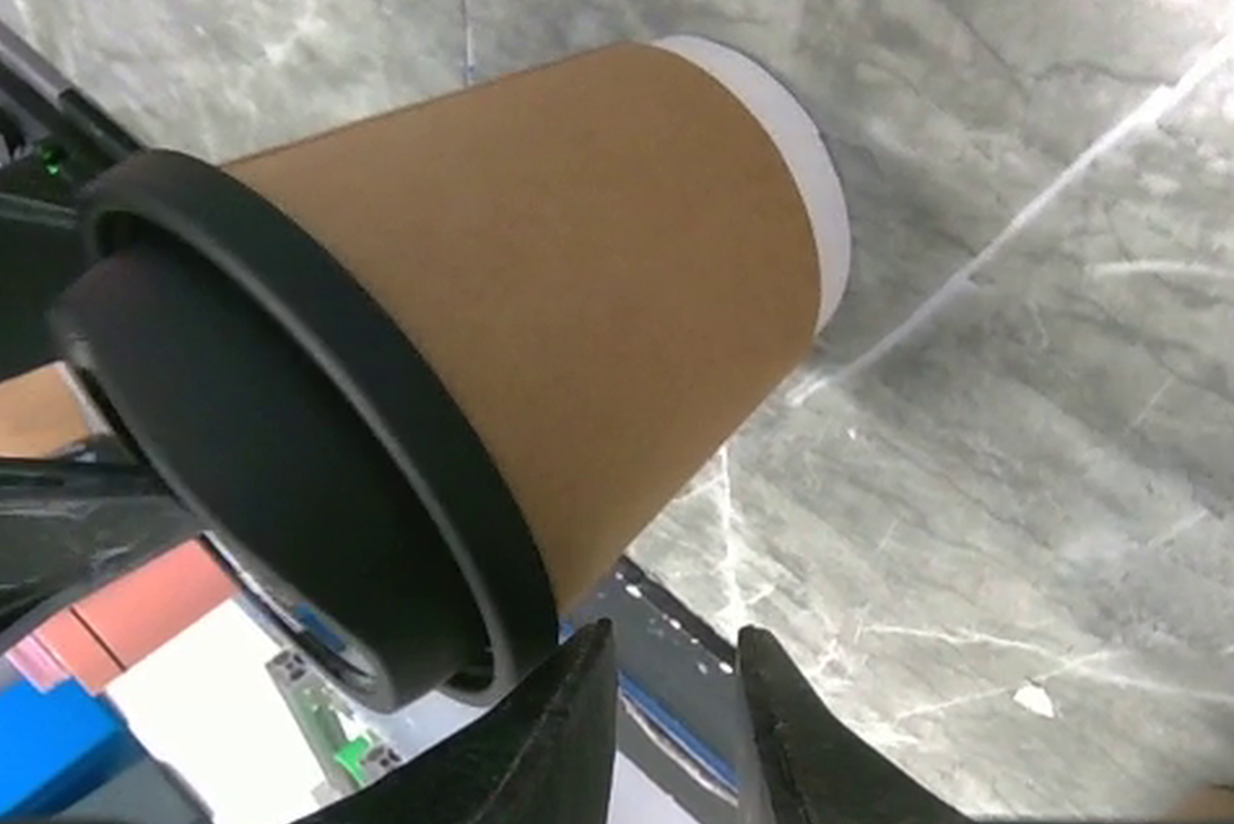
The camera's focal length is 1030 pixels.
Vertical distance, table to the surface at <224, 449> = 4.2 in
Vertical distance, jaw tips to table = 2.8 in
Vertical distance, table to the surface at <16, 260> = 3.9 in
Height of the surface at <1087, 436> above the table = 0.0 in
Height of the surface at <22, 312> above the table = 4.0 in
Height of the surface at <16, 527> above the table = 4.9 in
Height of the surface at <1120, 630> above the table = 0.0 in
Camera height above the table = 5.2 in
